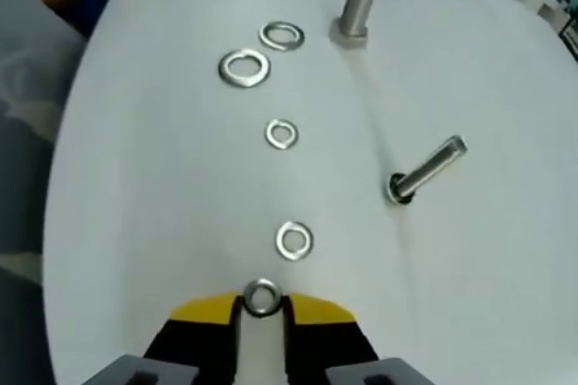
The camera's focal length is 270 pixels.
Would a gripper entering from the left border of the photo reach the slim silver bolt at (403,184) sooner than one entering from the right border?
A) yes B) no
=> B
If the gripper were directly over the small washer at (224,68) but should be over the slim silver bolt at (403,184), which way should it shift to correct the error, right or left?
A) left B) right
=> B
